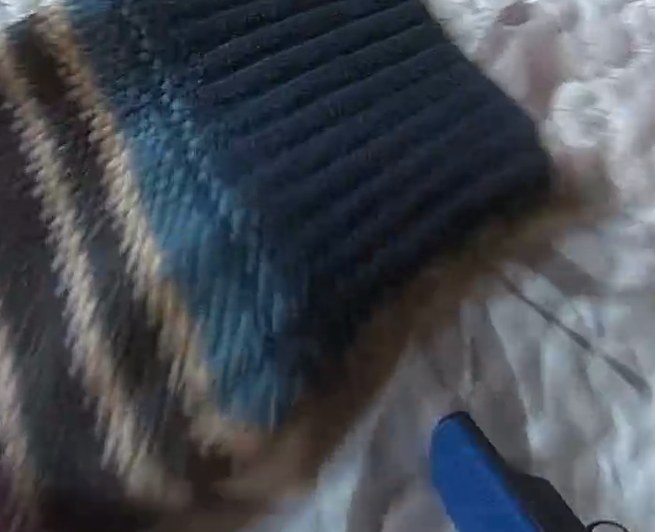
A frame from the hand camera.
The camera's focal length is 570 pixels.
**Question:** How far apart are the surface at (x=162, y=261) and the dark navy ribbed cuff at (x=362, y=101) in real space, point to point? In m, please. Format: JSON
**Answer:** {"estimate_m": 0.056}

**Question:** Guess how far the surface at (x=345, y=387) is from the lens. In m, please. Format: JSON
**Answer:** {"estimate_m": 0.115}

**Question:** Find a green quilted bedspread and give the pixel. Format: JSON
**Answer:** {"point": null}

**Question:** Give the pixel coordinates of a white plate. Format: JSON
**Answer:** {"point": null}

**Question:** Distance of the surface at (x=109, y=111) relative to the surface at (x=578, y=116)? In m, please. Format: JSON
**Answer:** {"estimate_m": 0.116}

